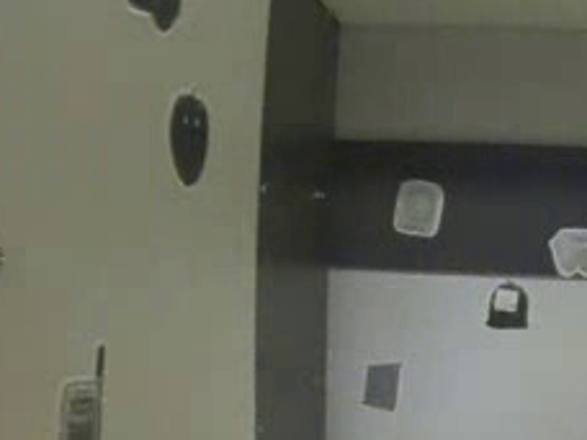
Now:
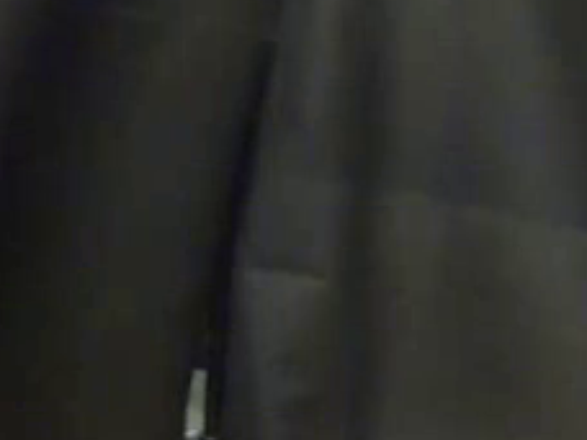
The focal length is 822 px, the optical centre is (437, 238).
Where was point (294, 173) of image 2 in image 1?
out of view
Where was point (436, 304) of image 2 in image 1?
hidden
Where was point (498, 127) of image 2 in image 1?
hidden
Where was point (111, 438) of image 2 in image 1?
out of view
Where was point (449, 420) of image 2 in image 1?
out of view
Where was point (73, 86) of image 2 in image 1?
out of view
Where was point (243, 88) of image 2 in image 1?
out of view
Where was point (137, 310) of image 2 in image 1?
out of view
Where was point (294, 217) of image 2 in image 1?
out of view
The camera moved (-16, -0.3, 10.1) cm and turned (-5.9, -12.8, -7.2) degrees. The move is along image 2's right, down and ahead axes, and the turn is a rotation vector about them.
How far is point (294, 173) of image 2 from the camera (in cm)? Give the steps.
Same point in image 1: out of view, so can't triangulate
Depth ~ 71.0 cm
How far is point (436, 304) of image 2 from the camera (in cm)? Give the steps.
Same point in image 1: hidden, so can't triangulate
Depth ~ 73.5 cm
